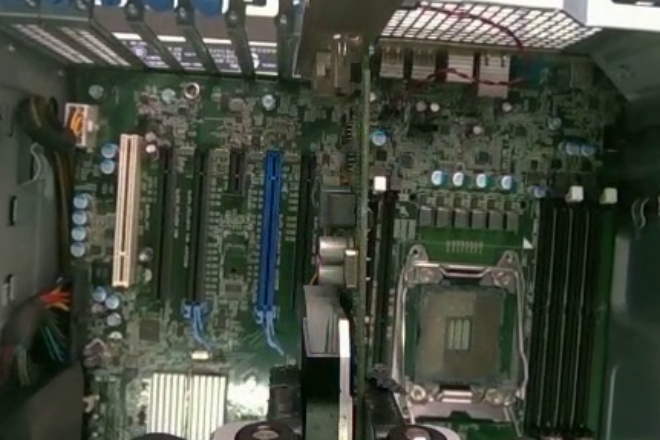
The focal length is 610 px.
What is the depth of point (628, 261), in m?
0.349
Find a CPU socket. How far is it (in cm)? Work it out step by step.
Pixel: (458, 345)
Endpoints: (458, 410), (461, 263)
Span in pixels = sqrt((461 - 458)**2 + (410 - 263)**2) = 147 px
Actual span ~ 8.6 cm
Depth = focal length * actual span / span in pixels = 610 * 8.6 / 147 = 35.7 cm
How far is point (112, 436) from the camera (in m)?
0.351
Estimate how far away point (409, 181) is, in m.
0.356
